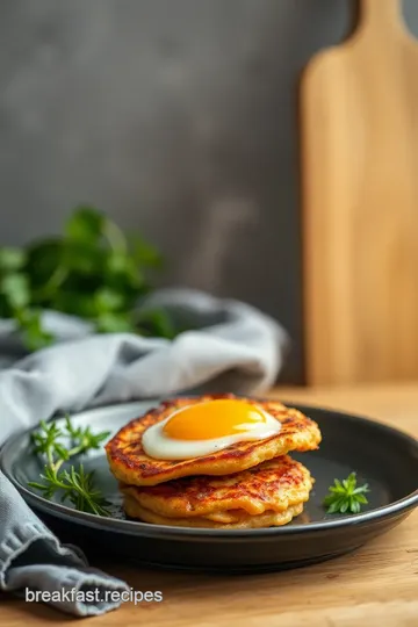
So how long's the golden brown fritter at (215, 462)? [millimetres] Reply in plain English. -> The span of the golden brown fritter at (215, 462) along its longest direction is 94 mm.
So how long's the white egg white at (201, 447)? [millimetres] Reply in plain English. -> The span of the white egg white at (201, 447) along its longest direction is 63 mm.
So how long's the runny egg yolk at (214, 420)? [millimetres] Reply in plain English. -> The span of the runny egg yolk at (214, 420) along its longest direction is 47 mm.
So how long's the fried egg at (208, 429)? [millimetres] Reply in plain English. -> The span of the fried egg at (208, 429) along its longest direction is 61 mm.
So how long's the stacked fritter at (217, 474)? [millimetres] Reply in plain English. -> The span of the stacked fritter at (217, 474) along its longest direction is 83 mm.
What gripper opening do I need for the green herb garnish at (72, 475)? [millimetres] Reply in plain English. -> A grasp on the green herb garnish at (72, 475) requires a jaw opening of about 46 mm.
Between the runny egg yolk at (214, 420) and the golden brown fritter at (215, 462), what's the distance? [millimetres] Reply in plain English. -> The straight-line distance between the runny egg yolk at (214, 420) and the golden brown fritter at (215, 462) is 42 mm.
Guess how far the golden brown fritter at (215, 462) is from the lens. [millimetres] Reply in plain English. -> Along the camera's viewing axis, the golden brown fritter at (215, 462) is 623 mm out.
